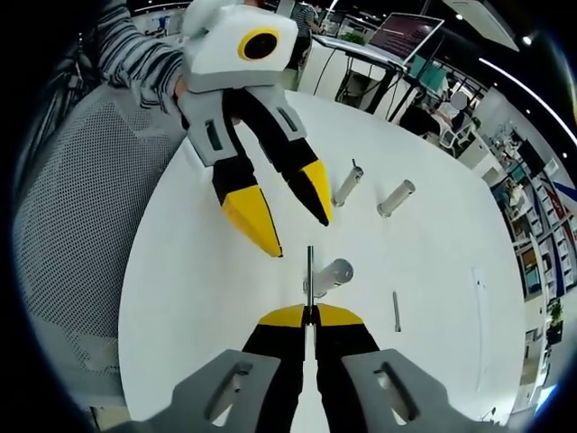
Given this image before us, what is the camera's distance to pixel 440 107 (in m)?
1.51

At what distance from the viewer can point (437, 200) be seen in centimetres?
33.4

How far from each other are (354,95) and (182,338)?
8.614 ft

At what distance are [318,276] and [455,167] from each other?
674mm

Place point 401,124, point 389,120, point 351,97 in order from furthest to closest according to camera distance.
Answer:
point 351,97, point 401,124, point 389,120

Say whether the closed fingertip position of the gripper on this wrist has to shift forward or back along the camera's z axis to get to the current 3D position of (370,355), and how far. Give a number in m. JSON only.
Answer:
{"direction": "back", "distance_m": 0.072}

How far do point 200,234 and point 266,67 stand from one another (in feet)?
0.56

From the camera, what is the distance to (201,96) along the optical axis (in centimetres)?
9.8

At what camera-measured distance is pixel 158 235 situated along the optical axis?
0.17 m

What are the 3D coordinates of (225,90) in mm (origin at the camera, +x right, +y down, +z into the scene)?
(-54, -94, 108)

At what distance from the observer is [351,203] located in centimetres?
25.7

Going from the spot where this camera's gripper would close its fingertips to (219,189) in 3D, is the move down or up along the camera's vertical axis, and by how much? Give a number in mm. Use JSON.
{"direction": "up", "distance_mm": 79}

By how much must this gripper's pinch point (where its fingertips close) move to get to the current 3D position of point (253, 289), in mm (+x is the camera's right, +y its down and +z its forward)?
(-49, 4, 46)

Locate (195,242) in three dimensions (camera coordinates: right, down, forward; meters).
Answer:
(-0.110, 0.023, 0.178)

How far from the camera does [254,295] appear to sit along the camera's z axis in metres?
0.17

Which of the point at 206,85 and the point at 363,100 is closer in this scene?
the point at 206,85

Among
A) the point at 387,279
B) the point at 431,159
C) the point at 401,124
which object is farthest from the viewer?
the point at 401,124

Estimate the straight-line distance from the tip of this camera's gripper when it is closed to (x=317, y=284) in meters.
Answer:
0.04

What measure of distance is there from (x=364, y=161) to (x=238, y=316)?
30.8 cm

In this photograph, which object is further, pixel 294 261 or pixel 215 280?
pixel 294 261

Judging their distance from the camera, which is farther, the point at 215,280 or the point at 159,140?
the point at 159,140

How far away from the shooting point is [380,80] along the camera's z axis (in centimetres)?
139.2

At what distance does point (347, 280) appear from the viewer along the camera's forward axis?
130 mm

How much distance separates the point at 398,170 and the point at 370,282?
9.66 inches

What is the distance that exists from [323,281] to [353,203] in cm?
14.2

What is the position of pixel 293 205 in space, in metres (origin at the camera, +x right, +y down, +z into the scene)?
(-0.008, -0.018, 0.231)

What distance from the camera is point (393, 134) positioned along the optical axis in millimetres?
425
